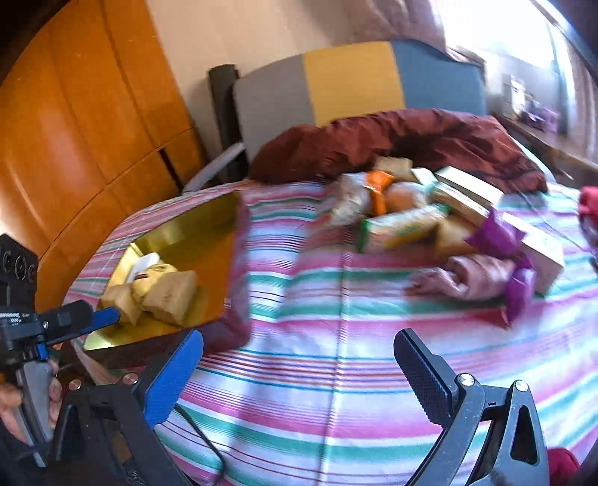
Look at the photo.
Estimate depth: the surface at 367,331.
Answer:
Close to 7.6 inches.
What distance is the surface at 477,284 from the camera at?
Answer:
It's about 6.1 inches away.
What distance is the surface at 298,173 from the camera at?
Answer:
It's roughly 16.0 inches from the lens.
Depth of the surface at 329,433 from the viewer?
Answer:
The depth is 5.4 inches.
